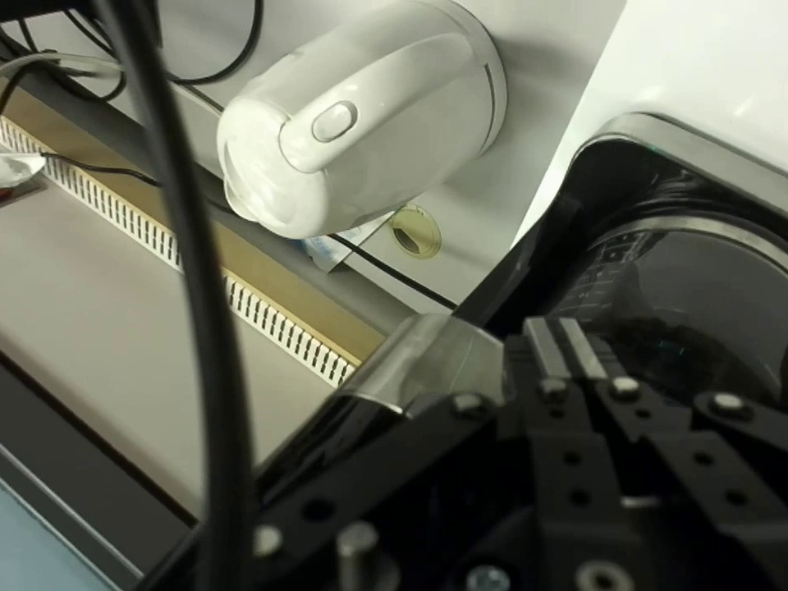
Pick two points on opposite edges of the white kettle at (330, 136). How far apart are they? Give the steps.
True span ≈ 26.4 cm
Edges: (226, 192), (495, 50)
Span in pixels = √((495 − 226)² + (192 − 50)²) = 304 px
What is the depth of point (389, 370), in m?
0.19
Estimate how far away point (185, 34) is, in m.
0.75
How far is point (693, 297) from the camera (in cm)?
27.2
